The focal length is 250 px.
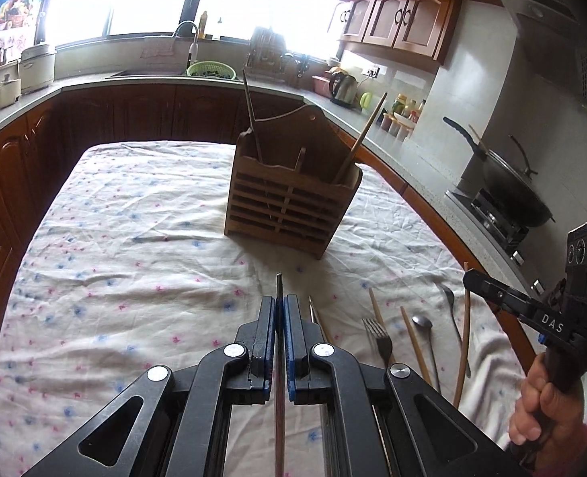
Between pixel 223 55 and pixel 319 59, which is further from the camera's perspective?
pixel 319 59

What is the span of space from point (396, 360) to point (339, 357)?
23.4cm

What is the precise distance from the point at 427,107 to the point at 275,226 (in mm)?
1035

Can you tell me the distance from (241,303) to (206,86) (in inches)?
49.09

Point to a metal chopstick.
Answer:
(279, 377)

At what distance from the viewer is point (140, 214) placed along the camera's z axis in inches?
12.02

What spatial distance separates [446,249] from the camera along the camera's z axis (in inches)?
19.70

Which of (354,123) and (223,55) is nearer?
(354,123)

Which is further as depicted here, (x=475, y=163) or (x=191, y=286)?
(x=475, y=163)

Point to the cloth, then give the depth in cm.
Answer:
(127, 257), 24.8 cm

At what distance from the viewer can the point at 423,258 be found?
441 millimetres

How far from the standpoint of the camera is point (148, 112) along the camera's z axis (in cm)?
104.6

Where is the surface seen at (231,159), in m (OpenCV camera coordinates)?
(-0.128, -0.167, 0.491)

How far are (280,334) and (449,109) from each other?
1118mm

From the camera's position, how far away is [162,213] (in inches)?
12.63

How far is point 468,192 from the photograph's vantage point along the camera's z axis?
81.4 centimetres

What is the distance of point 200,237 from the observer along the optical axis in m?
0.309

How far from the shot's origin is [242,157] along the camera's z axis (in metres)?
0.263

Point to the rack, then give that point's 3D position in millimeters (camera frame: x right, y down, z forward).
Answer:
[292,201], at (-1, -45, 297)

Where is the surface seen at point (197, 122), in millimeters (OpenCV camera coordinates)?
(-522, -647, 1198)
